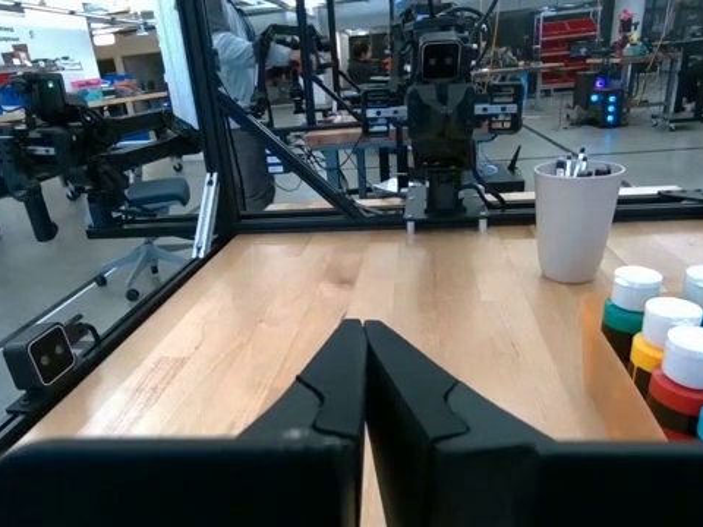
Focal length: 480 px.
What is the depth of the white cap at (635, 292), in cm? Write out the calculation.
Physical size ≈ 3.1 cm
Edge pixels: (632, 311), (640, 266)
Apparent size = √((640 − 632)² + (311 − 266)²) = 46 px
Depth = focal length × physical size ÷ apparent size = 480 × 3.1 ÷ 46 = 32.3 cm
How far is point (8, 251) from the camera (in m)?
3.66
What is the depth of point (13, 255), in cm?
357.2
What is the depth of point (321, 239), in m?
0.75
